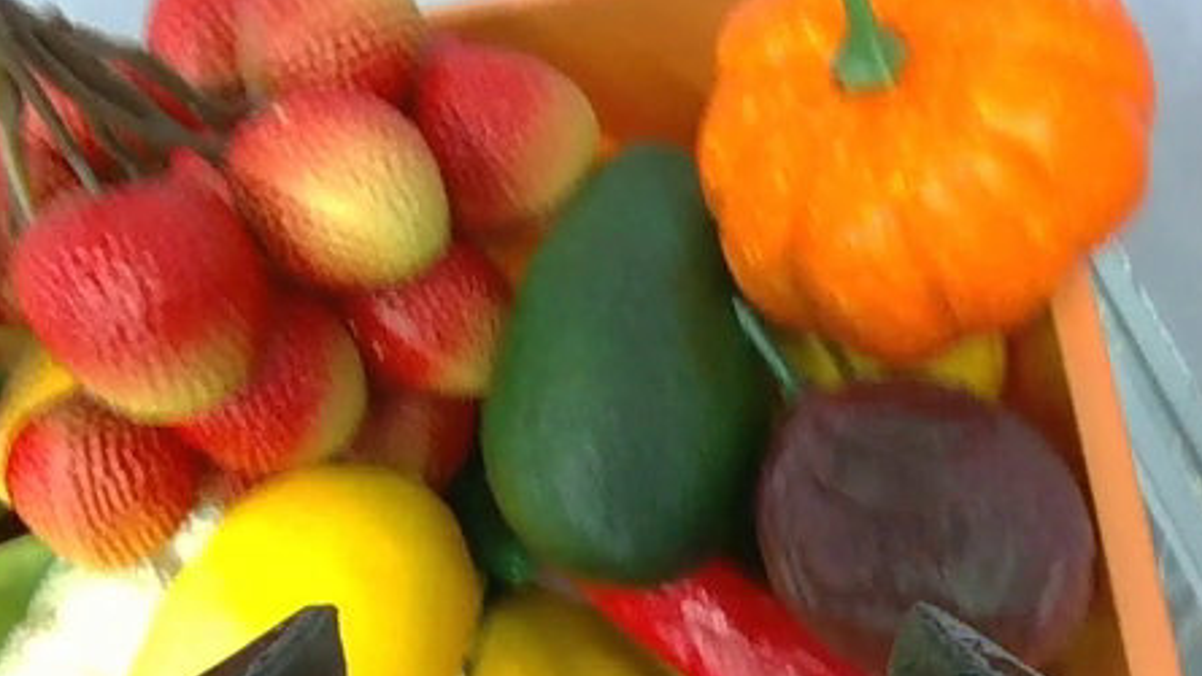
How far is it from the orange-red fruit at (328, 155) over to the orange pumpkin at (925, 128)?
Approx. 10 cm
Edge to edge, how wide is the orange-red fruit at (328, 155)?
Approx. 3 cm
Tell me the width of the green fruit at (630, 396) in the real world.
Approx. 5 cm
